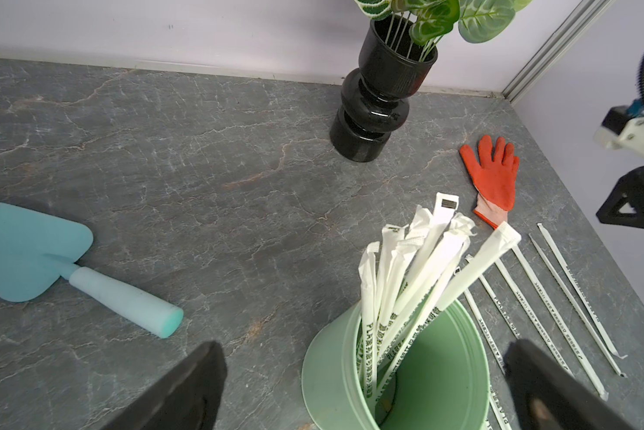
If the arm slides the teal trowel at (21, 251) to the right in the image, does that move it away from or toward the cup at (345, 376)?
toward
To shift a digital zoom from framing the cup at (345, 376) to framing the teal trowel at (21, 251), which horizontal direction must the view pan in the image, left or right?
left
